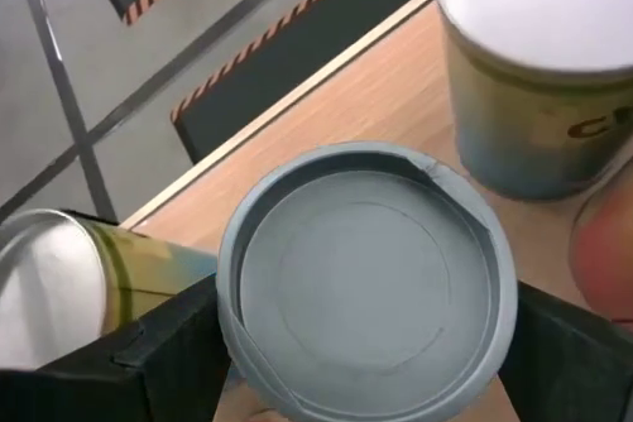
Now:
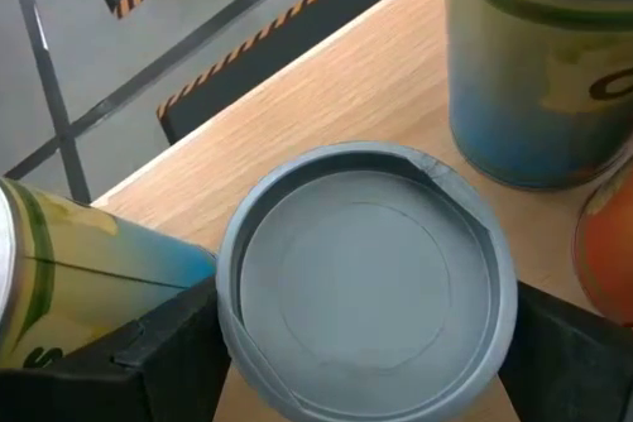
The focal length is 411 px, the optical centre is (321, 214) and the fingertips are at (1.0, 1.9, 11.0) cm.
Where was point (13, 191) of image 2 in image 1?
[94, 232]
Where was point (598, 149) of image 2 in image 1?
[585, 169]
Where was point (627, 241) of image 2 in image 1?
[609, 252]
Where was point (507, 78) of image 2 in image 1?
[499, 122]
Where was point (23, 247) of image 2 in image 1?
[110, 279]
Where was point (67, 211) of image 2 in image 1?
[133, 244]
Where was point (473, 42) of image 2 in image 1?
[469, 93]
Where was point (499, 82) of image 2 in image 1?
[494, 123]
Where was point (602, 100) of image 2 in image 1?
[579, 137]
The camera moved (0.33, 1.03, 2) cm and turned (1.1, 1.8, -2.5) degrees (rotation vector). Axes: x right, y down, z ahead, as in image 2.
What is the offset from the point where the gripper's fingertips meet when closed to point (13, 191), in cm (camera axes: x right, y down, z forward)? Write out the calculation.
Same point in image 1: (94, 232)
Lens distortion: small
Corrected for the turn = (94, 232) rotated by (-1.1, -1.8, 2.5) degrees = (76, 230)
Shift in x = 76 - 13 = 63 px
Pixels from centre = 76 - 321 = -245 px
Depth = (focal length × move right - pixels from centre × move ahead) / shift = (411 × 0.33 - (-245) × 2) / 63 = (135.63 - (-490)) / 63 = 625.63 / 63 = 9.9 cm
Right of the camera ≈ -7.6 cm
Down from the camera ≈ -0.6 cm
Offset = (right, down, depth) - fingertips = (-7.6, -0.6, 9.9) - (1.0, 1.9, 11.0) = (-8.6, -2.5, -1.1) cm
Between the fingers? no
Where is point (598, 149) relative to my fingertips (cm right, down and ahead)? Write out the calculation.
Same point in image 1: (585, 169)
Lens distortion: small
Corrected for the turn = (585, 169) rotated by (-1.1, -1.8, 2.5) degrees = (568, 189)
Shift in y = 189 - 149 = 40 px
Pixels from centre = 189 - 214 = -25 px
Depth = (focal length × move down - pixels from centre × move ahead) / shift = (411 × 1.03 - (-25) × 2) / 40 = (423.33 - (-50)) / 40 = 473.33 / 40 = 11.8 cm
Right of the camera = (x - centre x) × depth / focal length = (598 - 321) × 11.8 / 411 = 8.0 cm
Down from the camera = (y - centre y) × depth / focal length = (149 - 214) × 11.8 / 411 = -1.9 cm
Offset = (right, down, depth) - fingertips = (8.0, -1.9, 11.8) - (1.0, 1.9, 11.0) = (7.0, -3.8, 0.8) cm
Between the fingers? no
